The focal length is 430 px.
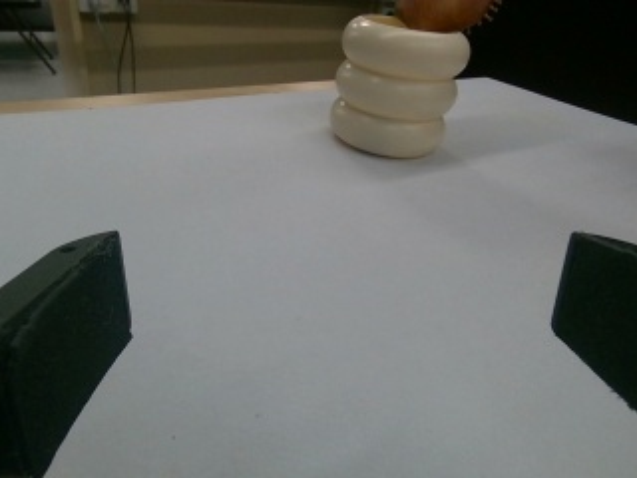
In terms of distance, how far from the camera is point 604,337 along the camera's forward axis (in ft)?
0.29

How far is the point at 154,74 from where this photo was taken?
1.52 metres

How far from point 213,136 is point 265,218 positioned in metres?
0.14

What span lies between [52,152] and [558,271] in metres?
0.35

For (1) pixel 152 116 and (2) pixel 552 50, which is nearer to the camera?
(1) pixel 152 116

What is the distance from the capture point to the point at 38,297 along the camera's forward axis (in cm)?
6.2

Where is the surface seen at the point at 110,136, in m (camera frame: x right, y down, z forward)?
(-0.171, -0.084, 0.345)

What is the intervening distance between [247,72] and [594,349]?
5.841ft

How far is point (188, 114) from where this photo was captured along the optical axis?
1.335 ft

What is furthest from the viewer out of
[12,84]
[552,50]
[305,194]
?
[12,84]

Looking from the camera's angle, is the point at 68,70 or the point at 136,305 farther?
the point at 68,70

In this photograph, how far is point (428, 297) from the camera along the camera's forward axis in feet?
0.75

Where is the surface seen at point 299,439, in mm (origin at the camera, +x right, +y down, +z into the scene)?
(-7, 71, 153)

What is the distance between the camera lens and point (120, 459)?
13.8cm

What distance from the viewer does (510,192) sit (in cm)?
35.4

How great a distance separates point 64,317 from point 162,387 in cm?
10.6

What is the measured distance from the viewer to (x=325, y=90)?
53.9 cm
